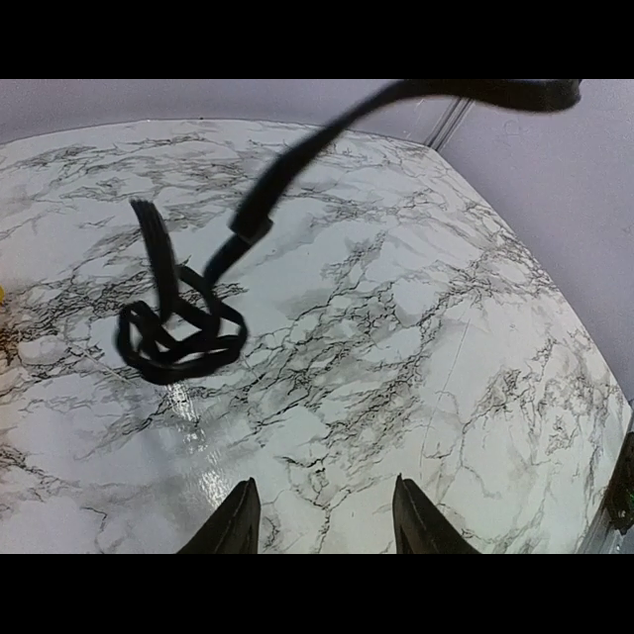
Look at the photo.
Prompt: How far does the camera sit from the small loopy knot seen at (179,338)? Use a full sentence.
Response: Relative to the camera, the small loopy knot seen at (179,338) sits at a depth of 21.9 cm.

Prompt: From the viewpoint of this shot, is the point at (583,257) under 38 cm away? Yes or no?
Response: No

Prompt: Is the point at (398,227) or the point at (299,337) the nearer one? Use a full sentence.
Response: In this photo, of the point at (398,227) and the point at (299,337), the one closer to the camera is the point at (299,337).

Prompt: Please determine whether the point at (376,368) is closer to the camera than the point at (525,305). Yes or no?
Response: Yes

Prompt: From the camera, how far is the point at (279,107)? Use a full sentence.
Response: Measured from the camera, the point at (279,107) is 47.0 cm away.

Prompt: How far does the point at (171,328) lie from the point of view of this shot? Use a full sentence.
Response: Judging by eye, the point at (171,328) is 22.1 cm from the camera.

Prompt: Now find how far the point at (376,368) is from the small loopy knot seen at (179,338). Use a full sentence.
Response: The Euclidean distance from the small loopy knot seen at (179,338) to the point at (376,368) measures 15.3 cm.

